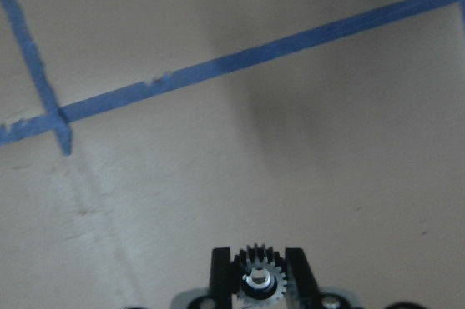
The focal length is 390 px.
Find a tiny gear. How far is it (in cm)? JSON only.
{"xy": [263, 284], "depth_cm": 13.8}
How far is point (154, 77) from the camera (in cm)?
22.4
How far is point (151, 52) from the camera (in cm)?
22.1
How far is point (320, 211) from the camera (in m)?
0.244
